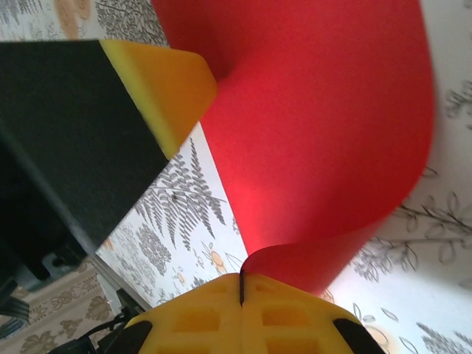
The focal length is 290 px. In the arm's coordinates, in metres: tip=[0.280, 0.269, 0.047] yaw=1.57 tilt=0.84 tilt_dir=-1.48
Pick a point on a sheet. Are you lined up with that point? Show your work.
Sheet: pixel (317, 125)
Where the gripper would land if it went straight down: (302, 239)
Gap right in the picture ~ 0.000 m
Gap up in the picture ~ 0.046 m
Picture right, in the arm's axes = (cos(yaw), sin(yaw)) = (cos(1.57), sin(1.57)) = (0.001, 1.000)
Picture up, in the arm's axes = (-sin(yaw), cos(yaw)) = (-1.000, 0.001)
Move = gap right * picture right + gap up * picture up = 0.000 * (0.001, 1.000) + 0.046 * (-1.000, 0.001) = (-0.046, 0.000) m
Goal = tip + move = (0.280, 0.269) + (-0.046, 0.000) = (0.234, 0.269) m
Length of the move = sqrt((-0.046)**2 + 0.000**2) = 0.046 m
Lined up (within 0.02 m)? 0.046 >= 0.02, so no
